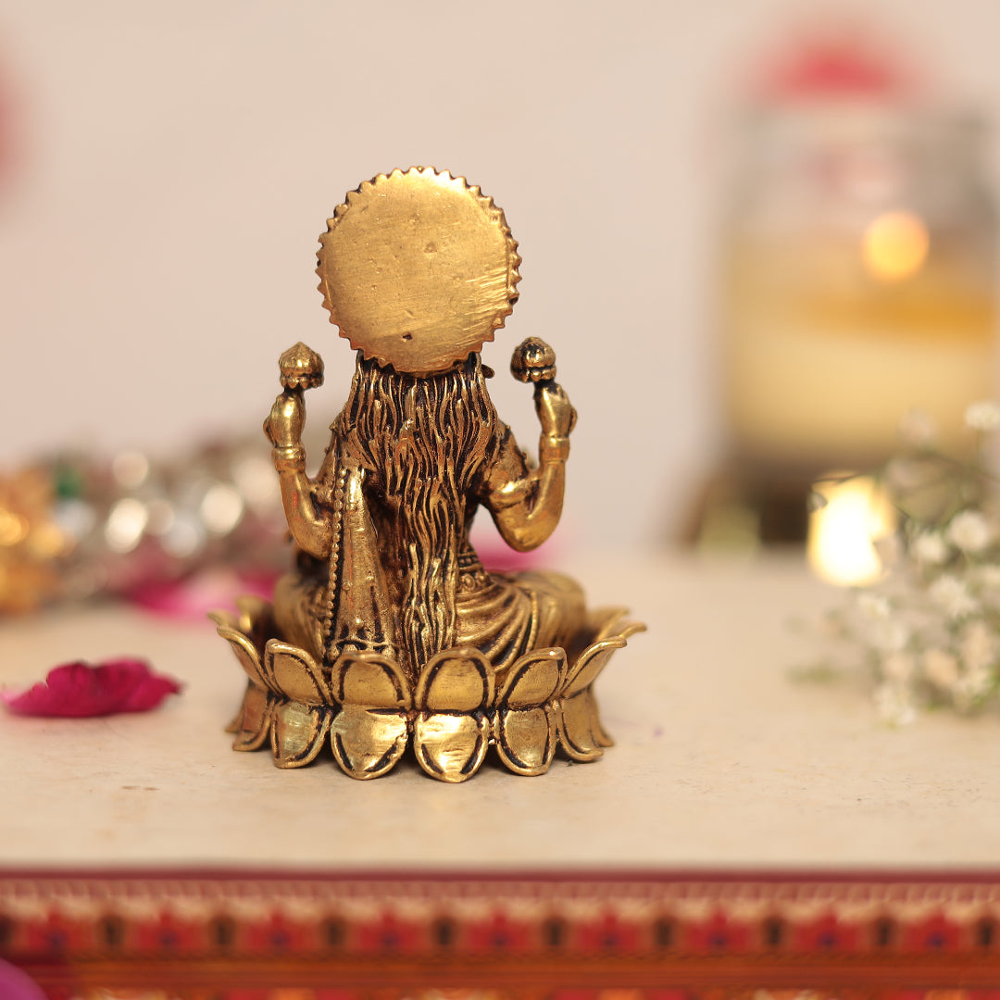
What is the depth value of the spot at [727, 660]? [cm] 28.1 centimeters
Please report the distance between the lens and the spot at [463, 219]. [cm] 22.5 centimeters
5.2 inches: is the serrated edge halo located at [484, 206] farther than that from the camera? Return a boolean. true
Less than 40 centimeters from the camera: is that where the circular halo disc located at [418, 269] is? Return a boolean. true
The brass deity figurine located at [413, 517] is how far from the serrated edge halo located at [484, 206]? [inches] 1.4 inches
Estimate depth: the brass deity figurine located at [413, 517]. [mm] 232 millimeters
